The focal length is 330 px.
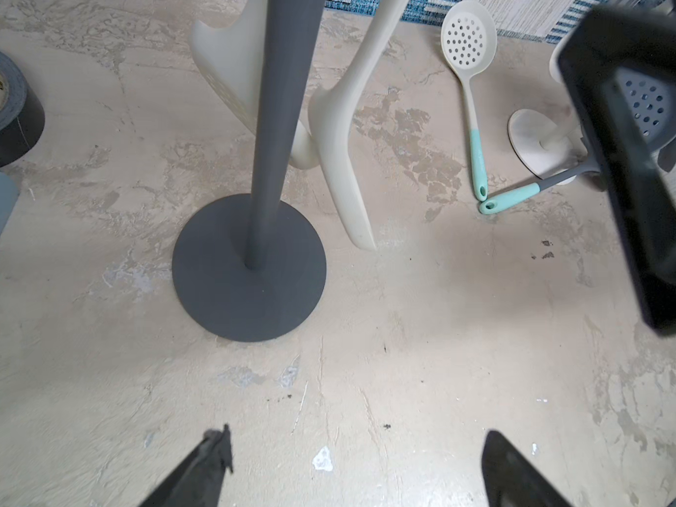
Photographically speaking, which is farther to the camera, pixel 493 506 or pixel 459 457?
pixel 459 457

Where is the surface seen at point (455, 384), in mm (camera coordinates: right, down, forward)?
(119, 125, 327)

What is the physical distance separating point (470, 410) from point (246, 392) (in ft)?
0.71

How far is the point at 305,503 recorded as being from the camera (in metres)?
0.26

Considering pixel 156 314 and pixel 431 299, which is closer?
pixel 156 314

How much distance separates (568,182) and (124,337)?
60.2cm

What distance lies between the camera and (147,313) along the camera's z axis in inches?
10.84

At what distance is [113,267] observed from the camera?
0.921 feet

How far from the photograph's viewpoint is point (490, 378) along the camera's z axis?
1.116 ft

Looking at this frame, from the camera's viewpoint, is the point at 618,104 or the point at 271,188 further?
the point at 271,188

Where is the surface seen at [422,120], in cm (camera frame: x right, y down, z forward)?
(11.7, -17.3, 45.4)

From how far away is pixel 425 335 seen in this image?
0.34 metres

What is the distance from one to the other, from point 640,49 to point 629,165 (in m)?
0.03

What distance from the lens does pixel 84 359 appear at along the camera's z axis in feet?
0.83

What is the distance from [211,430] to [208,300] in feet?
0.31

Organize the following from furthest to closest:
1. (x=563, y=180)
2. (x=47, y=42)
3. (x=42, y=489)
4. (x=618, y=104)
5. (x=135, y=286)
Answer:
(x=563, y=180), (x=47, y=42), (x=135, y=286), (x=42, y=489), (x=618, y=104)

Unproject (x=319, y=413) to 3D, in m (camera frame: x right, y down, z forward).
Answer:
(-0.015, 0.129, 0.283)

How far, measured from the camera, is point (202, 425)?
0.844 ft

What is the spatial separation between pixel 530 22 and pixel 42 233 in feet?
2.73

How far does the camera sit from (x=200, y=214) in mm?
314

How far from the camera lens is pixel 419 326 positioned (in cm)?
33.9

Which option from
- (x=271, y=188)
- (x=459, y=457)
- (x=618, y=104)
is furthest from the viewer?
(x=459, y=457)

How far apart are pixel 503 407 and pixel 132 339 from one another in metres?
0.35
